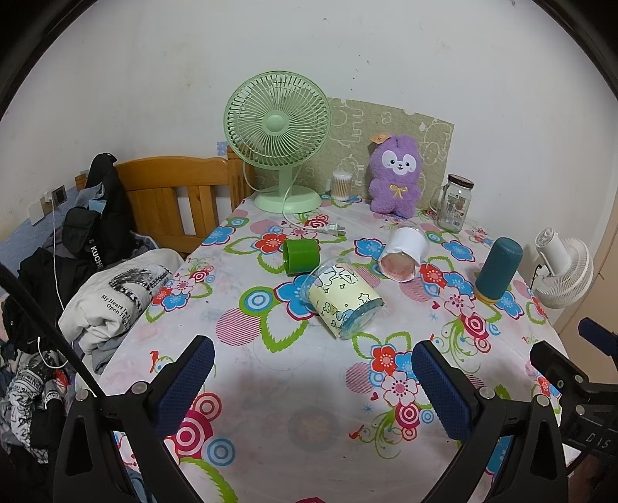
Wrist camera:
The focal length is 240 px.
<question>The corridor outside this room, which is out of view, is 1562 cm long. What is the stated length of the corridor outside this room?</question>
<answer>The corridor is stated to be 1562 cm long.</answer>
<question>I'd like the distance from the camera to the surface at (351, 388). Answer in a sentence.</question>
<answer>In this image, the depth of the surface at (351, 388) is roughly 21.8 centimeters.</answer>
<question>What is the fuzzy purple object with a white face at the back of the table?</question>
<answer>It is a plush toy.</answer>
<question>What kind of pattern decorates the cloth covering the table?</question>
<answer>The cloth is decorated with a colourful pattern of flowers, leaves and circles.</answer>
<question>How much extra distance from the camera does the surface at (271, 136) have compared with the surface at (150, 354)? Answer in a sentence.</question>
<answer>Taking the surface at (150, 354) as the reference, the surface at (271, 136) is farther away by 17.8 centimeters.</answer>
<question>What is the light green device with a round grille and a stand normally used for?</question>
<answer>It is normally used to circulate air and provide a cooling breeze.</answer>
